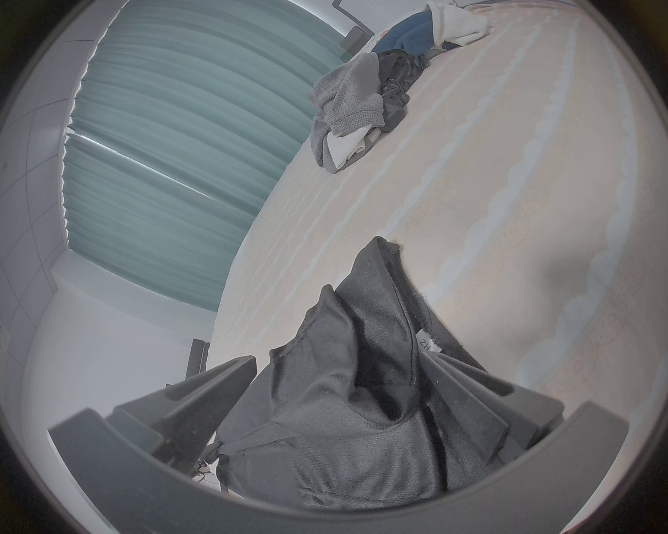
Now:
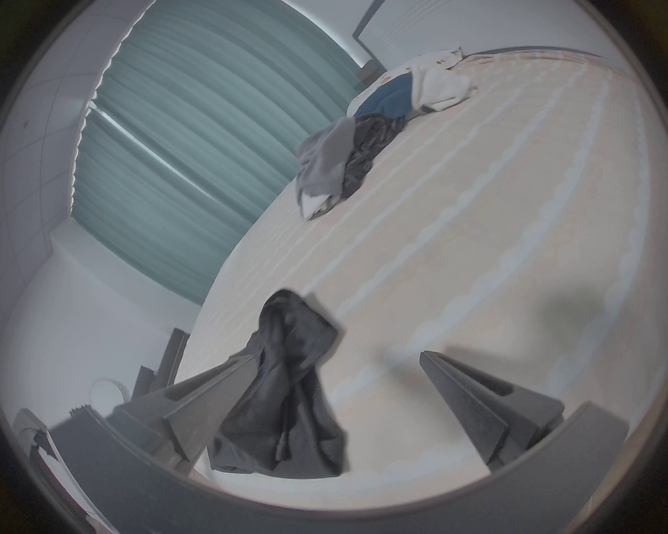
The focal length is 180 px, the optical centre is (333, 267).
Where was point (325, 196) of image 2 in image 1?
[364, 130]
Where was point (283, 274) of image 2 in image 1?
[325, 236]
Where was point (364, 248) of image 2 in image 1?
[464, 157]
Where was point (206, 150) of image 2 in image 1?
[196, 148]
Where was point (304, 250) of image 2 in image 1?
[350, 197]
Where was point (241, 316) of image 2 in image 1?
[269, 307]
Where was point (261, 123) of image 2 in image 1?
[249, 109]
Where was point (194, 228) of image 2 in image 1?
[197, 232]
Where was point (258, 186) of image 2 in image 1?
[257, 176]
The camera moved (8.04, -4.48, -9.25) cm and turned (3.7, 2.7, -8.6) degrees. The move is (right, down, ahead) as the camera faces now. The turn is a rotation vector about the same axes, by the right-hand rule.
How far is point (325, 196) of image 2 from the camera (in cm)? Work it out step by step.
In image 1: (364, 130)
Lens distortion: too large to triangulate
Estimated depth ≈ 33.4 cm
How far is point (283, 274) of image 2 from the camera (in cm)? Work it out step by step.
In image 1: (325, 236)
Lens distortion: small
Without the rotation = (325, 236) rotated by (-3.7, -2.7, 8.6) degrees = (320, 246)
Shift in x = 320 - 283 = 37 px
Pixels from centre = 320 - 333 = -13 px
Depth = (focal length * move right - pixels from centre * move ahead) / shift = (180 * 8.04 - (-13) * (-9.25)) / 37 = (1447.2 - 120.25) / 37 = 1326.95 / 37 = 35.9 cm
